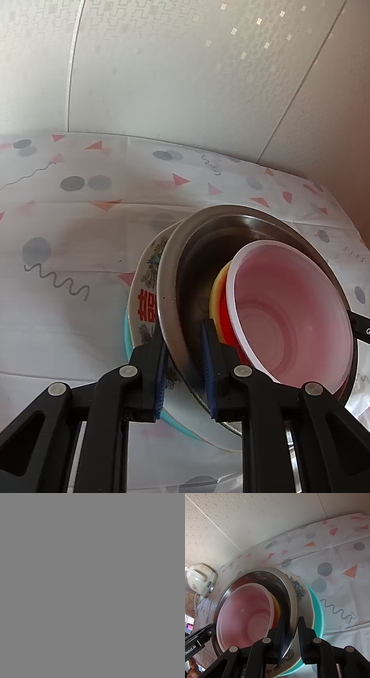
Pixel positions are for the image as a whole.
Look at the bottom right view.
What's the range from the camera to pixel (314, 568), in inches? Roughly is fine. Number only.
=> 8
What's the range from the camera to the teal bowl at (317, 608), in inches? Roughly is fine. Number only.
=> 6
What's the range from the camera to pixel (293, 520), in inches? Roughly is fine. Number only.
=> 14
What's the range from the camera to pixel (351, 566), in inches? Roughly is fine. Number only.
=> 7
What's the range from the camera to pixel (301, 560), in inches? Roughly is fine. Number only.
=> 10
